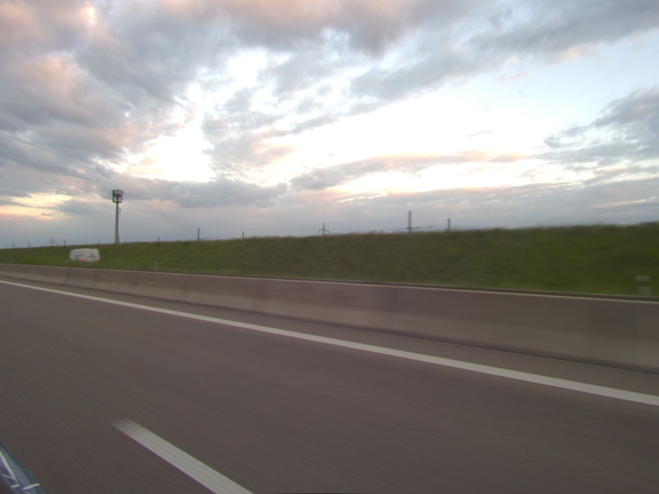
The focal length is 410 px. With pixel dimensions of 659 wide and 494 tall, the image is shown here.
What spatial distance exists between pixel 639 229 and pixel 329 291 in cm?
2614

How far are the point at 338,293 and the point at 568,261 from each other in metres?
22.8

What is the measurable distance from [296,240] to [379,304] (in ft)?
128

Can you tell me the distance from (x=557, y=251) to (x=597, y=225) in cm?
374

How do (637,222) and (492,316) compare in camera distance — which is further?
(637,222)

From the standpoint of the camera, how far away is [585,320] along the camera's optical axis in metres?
5.56

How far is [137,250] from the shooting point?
70.8 meters

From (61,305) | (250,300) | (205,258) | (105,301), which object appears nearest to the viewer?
(250,300)

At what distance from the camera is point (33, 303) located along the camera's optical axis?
1265 cm

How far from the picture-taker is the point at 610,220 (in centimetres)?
2856

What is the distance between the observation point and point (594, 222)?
93.6 feet

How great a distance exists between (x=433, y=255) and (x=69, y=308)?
1029 inches

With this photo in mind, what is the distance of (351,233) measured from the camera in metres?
42.3

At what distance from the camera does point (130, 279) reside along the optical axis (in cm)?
1468

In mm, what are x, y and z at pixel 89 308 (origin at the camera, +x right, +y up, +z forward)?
(-6705, -1655, 11377)

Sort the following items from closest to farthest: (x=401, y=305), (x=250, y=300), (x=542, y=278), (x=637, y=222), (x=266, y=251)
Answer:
(x=401, y=305), (x=250, y=300), (x=542, y=278), (x=637, y=222), (x=266, y=251)

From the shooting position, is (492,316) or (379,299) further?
(379,299)

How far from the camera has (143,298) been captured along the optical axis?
1356 centimetres

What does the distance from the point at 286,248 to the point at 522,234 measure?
24.2 m

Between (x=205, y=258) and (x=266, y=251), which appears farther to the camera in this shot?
(x=205, y=258)

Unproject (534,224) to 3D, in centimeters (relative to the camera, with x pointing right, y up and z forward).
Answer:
(1562, 166, 3148)

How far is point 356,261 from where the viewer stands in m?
36.4

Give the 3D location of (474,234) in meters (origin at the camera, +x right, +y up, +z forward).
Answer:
(11.56, 1.00, 33.01)
